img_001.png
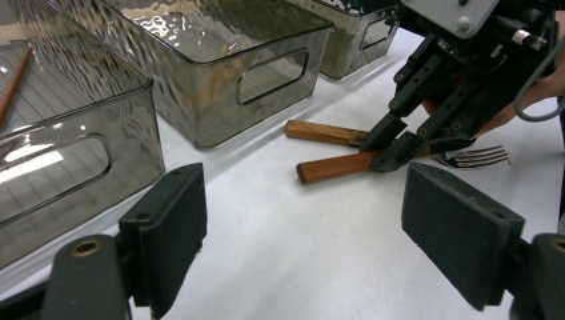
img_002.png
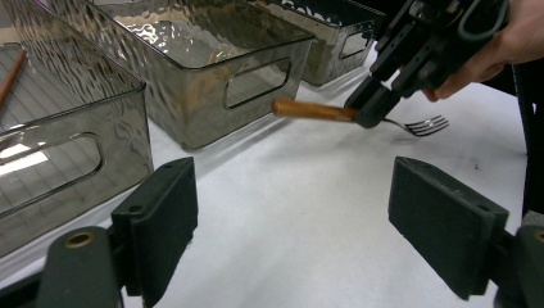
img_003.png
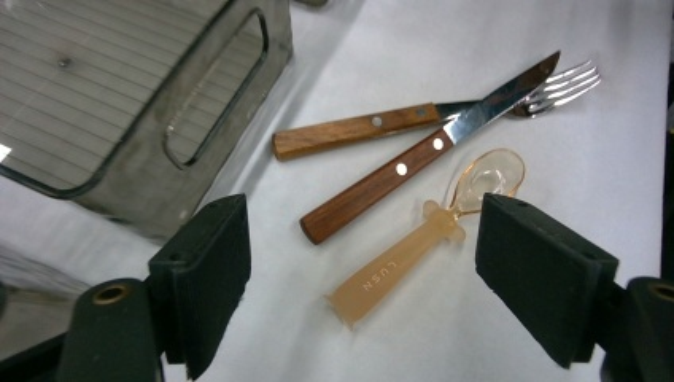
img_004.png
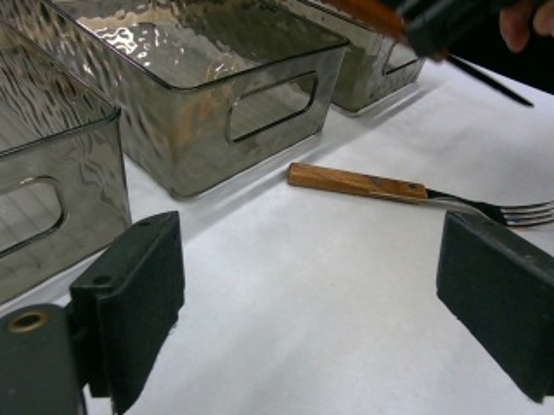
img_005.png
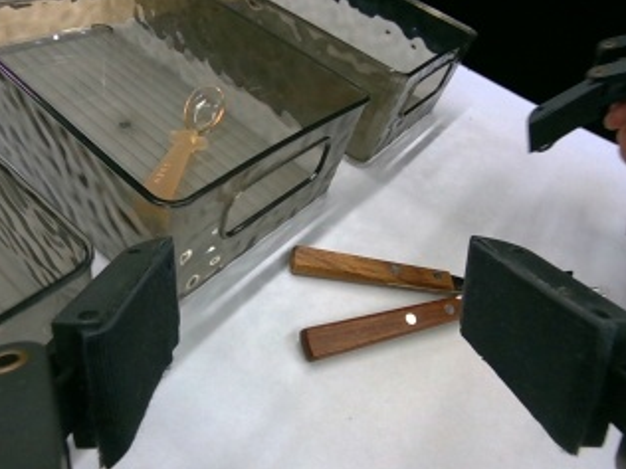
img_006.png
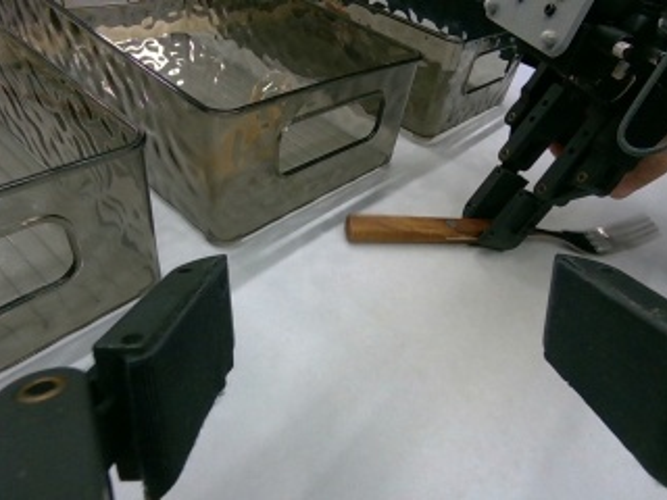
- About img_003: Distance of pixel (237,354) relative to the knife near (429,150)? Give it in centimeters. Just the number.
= 14.6
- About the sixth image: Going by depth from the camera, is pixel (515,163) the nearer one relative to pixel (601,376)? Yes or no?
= No.
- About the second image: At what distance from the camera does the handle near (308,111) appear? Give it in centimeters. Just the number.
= 24.2
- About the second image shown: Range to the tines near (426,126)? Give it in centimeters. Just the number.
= 34.0
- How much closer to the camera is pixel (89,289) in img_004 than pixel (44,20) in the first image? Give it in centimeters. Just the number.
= 16.9
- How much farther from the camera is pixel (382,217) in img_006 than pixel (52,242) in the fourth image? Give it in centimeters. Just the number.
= 9.2
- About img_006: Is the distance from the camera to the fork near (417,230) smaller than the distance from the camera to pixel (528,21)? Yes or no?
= No.
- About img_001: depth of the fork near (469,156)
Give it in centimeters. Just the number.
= 27.5
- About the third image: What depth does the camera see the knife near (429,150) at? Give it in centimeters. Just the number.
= 19.7
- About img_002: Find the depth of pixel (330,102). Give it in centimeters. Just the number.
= 34.0
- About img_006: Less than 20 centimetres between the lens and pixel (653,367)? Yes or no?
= Yes.
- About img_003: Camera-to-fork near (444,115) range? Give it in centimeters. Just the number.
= 20.7
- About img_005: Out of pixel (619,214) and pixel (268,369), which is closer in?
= pixel (268,369)
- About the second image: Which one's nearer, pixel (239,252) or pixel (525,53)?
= pixel (239,252)
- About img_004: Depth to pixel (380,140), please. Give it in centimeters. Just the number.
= 32.6
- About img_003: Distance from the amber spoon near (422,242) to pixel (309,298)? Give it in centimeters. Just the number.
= 6.4
